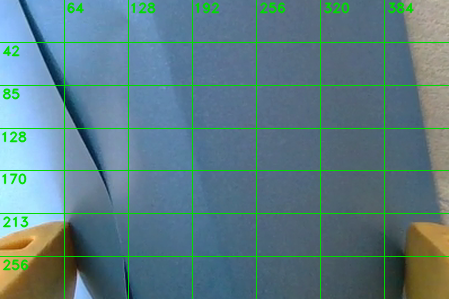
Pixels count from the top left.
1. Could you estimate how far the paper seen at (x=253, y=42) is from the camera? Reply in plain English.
I'd estimate 76 mm.
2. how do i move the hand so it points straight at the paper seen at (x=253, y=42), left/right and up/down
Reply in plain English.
The offset is 2 mm right and 45 mm up.
